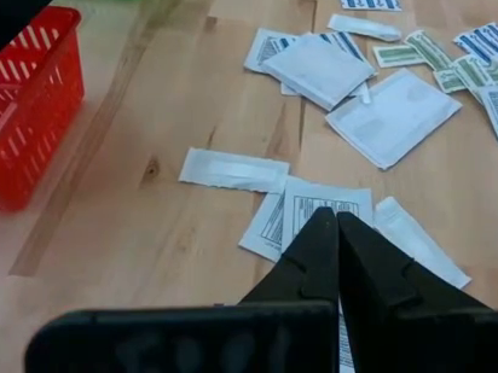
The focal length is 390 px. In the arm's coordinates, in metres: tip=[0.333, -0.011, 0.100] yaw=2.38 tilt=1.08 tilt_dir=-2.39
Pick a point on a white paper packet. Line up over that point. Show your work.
White paper packet: at (342, 23)
Going straight down, the gripper lands at: (306, 334)
Offset right in the picture ≈ 0.028 m
Offset up in the picture ≈ 0.241 m
Picture right, in the arm's axes = (cos(yaw), sin(yaw)) = (cos(2.38), sin(2.38)) = (-0.724, 0.690)
Picture up, in the arm's axes = (-sin(yaw), cos(yaw)) = (-0.690, -0.724)
Move = offset right × picture right + offset up × picture up = 0.028 × (-0.724, 0.690) + 0.241 × (-0.690, -0.724) = (-0.187, -0.155) m
Target = tip + move = (0.333, -0.011) + (-0.187, -0.155) = (0.146, -0.166) m
Distance to move = √((-0.187)² + (-0.155)²) = 0.243 m
Lined up before moving (within 0.02 m)? 0.243 ≥ 0.02, so no
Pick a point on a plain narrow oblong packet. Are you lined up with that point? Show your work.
Plain narrow oblong packet: at (213, 168)
Going straight down, the gripper lands at: (306, 334)
Offset right in the picture ≈ -0.054 m
Offset up in the picture ≈ 0.089 m
Picture right, in the arm's axes = (cos(yaw), sin(yaw)) = (cos(2.38), sin(2.38)) = (-0.724, 0.690)
Picture up, in the arm's axes = (-sin(yaw), cos(yaw)) = (-0.690, -0.724)
Move = offset right × picture right + offset up × picture up = -0.054 × (-0.724, 0.690) + 0.089 × (-0.690, -0.724) = (-0.022, -0.102) m
Target = tip + move = (0.333, -0.011) + (-0.022, -0.102) = (0.311, -0.113) m
Distance to move = √((-0.022)² + (-0.102)²) = 0.104 m
Lined up (within 0.02 m)? 0.104 ≥ 0.02, so no
